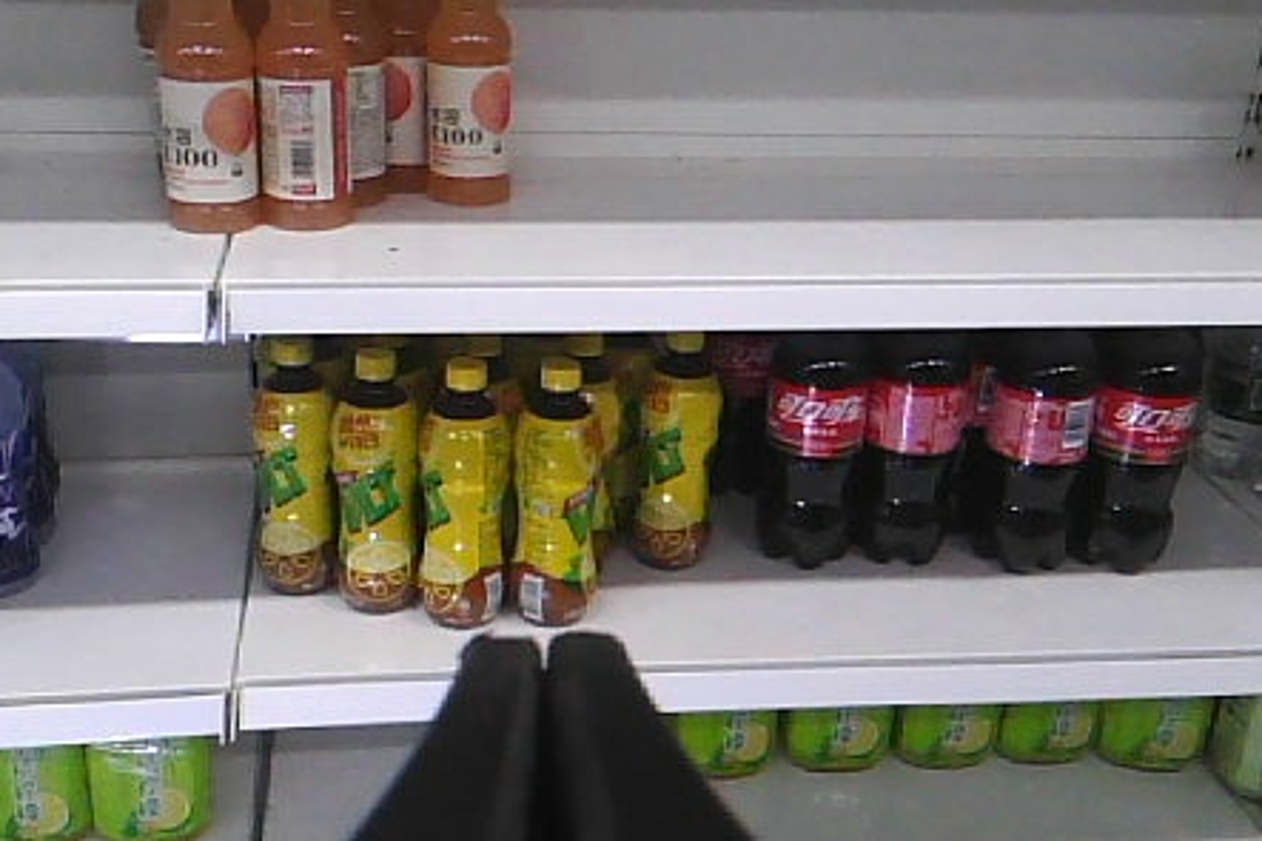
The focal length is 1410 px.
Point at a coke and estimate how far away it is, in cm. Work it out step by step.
Position in the image: (816, 414)
Opposite edges: (771, 446), (856, 453)
Span in pixels = √((856 - 771)² + (453 - 446)²) = 85 px
Real span ≈ 6.8 cm
Depth = focal length × real span / span in pixels = 1410 × 6.8 / 85 = 112.8 cm
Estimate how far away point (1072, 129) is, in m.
1.252
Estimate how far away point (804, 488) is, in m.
1.131
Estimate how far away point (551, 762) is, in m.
0.096
